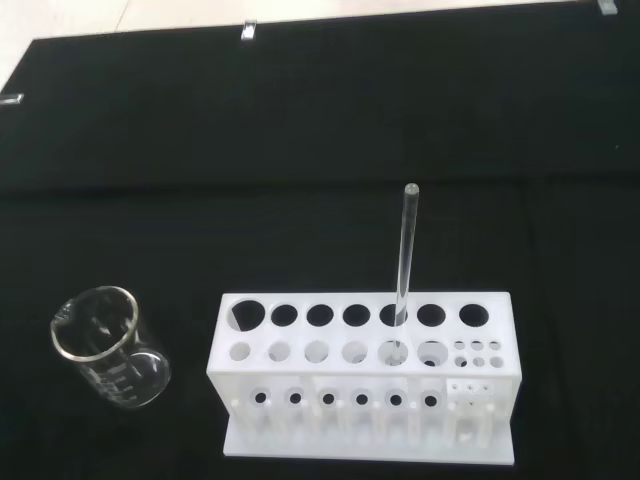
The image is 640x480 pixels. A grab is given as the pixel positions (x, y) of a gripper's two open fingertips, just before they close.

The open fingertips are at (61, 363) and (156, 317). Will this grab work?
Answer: Yes

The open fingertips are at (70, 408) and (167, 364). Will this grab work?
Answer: No

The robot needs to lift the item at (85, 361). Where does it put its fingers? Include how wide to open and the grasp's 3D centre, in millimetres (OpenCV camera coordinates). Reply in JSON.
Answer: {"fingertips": [[58, 374], [155, 306]], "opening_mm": 90, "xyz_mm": [-177, 82, 507]}

